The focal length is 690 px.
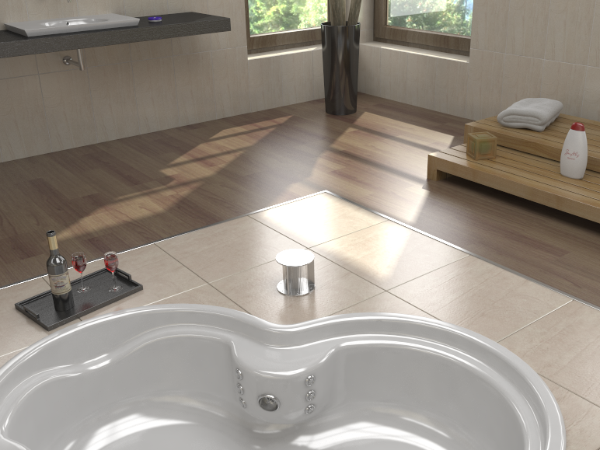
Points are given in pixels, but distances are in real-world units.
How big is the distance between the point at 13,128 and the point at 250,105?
5.66 feet

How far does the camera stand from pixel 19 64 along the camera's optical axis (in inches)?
164

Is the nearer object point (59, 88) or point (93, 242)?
point (93, 242)

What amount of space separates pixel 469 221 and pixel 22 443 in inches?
82.6

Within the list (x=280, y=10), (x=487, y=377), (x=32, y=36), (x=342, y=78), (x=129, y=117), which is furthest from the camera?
(x=280, y=10)

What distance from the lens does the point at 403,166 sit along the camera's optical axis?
4.01 metres

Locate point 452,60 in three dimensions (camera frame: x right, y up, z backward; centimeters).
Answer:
(110, 119, -492)

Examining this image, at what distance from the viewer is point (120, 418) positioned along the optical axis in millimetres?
2570

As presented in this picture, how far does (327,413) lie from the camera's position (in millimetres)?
2502

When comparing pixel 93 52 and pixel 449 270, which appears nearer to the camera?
pixel 449 270

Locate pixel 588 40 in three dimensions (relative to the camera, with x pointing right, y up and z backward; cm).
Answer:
(172, 110, -404)

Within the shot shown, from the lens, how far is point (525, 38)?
14.4 ft

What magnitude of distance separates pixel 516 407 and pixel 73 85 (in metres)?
3.44

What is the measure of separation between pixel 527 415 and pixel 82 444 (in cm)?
152

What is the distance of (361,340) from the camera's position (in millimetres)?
2447

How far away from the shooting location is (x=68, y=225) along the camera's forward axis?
3.35m

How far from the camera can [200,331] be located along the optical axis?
253 cm

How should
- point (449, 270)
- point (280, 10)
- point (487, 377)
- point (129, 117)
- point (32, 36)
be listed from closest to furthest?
point (487, 377) < point (449, 270) < point (32, 36) < point (129, 117) < point (280, 10)

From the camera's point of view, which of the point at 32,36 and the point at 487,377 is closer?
the point at 487,377

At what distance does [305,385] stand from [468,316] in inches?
25.3

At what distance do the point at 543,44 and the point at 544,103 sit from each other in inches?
21.8

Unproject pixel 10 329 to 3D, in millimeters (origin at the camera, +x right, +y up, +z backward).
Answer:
(-1034, -372, -2499)

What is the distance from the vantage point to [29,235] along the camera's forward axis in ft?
10.7
